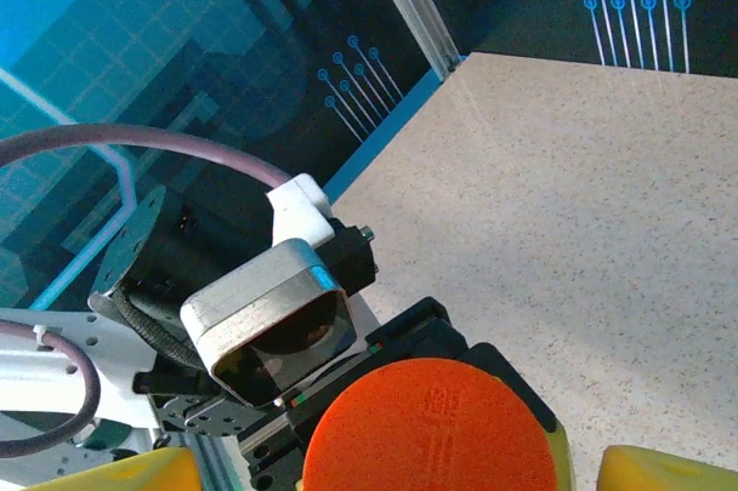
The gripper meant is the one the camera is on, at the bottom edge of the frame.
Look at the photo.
Prompt: How far from the tips of my gripper is the round orange cap? (in centimetres) Number only.
Response: 0.9

